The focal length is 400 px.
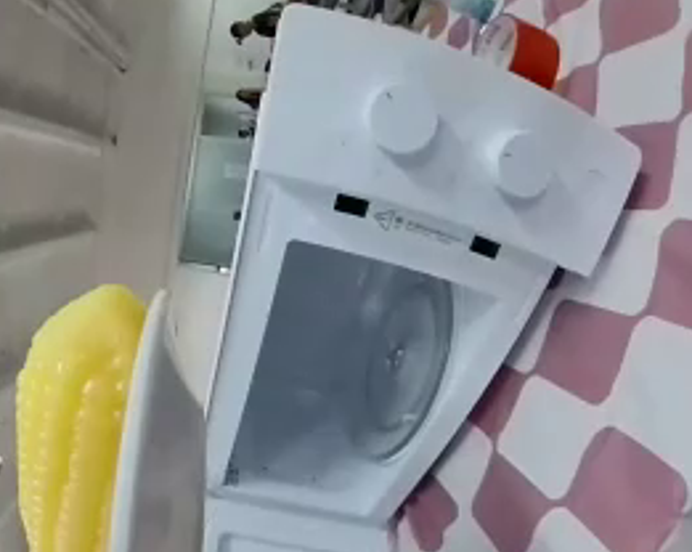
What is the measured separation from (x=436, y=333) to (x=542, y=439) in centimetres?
14.6

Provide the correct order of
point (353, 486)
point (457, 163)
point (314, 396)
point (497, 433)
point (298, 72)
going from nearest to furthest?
1. point (298, 72)
2. point (457, 163)
3. point (497, 433)
4. point (353, 486)
5. point (314, 396)

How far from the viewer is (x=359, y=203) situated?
0.29m

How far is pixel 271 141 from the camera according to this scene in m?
0.24

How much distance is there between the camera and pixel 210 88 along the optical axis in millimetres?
5078

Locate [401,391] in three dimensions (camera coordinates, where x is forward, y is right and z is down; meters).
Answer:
(0.455, 0.066, 0.123)

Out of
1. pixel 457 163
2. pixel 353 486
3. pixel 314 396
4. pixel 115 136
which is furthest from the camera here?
pixel 115 136

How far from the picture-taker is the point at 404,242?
309 millimetres

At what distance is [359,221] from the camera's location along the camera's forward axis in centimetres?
29.8

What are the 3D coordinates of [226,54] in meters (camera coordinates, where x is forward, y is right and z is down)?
(5.003, -1.251, -2.836)

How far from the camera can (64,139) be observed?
3673 millimetres

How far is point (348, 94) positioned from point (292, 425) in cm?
43.0

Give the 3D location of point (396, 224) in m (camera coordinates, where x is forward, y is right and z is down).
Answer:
(0.303, 0.035, -0.035)

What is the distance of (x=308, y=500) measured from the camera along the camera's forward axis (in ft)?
1.35

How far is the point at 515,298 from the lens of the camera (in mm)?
341

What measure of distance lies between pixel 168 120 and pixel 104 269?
205.9 cm

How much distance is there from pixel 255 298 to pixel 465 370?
19.5 centimetres

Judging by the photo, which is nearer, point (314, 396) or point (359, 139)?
point (359, 139)

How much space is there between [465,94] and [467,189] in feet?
0.18

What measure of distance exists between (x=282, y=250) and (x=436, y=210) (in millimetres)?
104

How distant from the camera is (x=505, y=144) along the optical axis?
252mm

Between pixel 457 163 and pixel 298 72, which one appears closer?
pixel 298 72

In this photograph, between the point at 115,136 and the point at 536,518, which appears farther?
the point at 115,136
